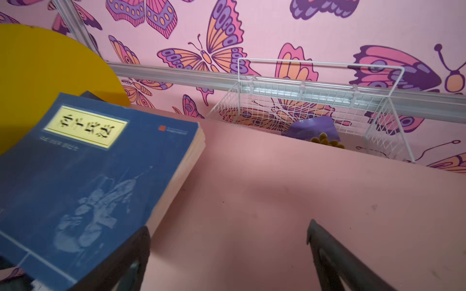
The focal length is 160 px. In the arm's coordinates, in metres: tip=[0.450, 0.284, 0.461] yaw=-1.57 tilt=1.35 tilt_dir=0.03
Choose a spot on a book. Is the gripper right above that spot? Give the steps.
Book: at (94, 173)
Where the gripper would land: (232, 262)
Gap right in the picture ≈ -0.114 m
Gap up in the picture ≈ 0.052 m
Picture right, in the arm's axes = (cos(yaw), sin(yaw)) = (cos(-1.57), sin(-1.57)) = (0.001, -1.000)
Picture up, in the arm's axes = (-sin(yaw), cos(yaw)) = (1.000, 0.001)
Move = gap right × picture right + gap up × picture up = -0.114 × (0.001, -1.000) + 0.052 × (1.000, 0.001) = (0.052, 0.114) m
Target = tip + move = (0.450, 0.284) + (0.052, 0.114) = (0.502, 0.398) m
Length of the move = √(0.052² + 0.114²) = 0.125 m
Lined up (within 0.02 m)? 0.125 ≥ 0.02, so no
